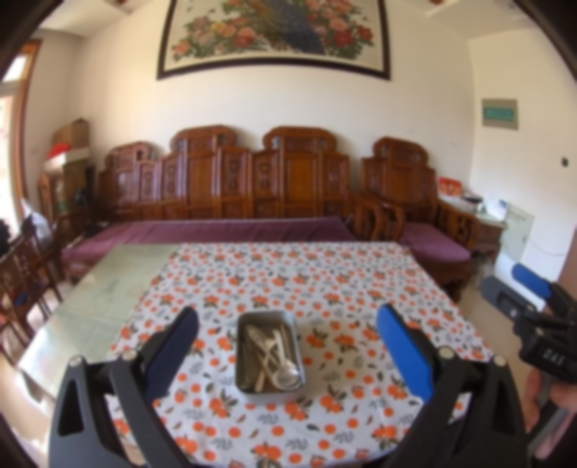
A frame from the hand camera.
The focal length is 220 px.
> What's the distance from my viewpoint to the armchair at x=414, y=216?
156.1 cm.
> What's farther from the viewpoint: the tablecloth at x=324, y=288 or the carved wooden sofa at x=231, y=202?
The carved wooden sofa.
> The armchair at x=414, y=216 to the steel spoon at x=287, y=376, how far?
164.0 cm.
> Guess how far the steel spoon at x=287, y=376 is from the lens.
37.1 cm.
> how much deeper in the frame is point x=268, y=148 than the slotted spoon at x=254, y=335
98.2 cm.
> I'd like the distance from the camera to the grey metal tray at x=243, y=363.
40.5 cm.
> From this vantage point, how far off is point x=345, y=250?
88.3 cm.
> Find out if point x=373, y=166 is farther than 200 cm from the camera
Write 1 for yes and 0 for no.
0
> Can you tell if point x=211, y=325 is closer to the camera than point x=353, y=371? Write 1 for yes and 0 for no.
0
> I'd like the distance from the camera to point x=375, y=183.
151.7 cm.
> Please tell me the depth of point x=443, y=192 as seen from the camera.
152.9 cm.
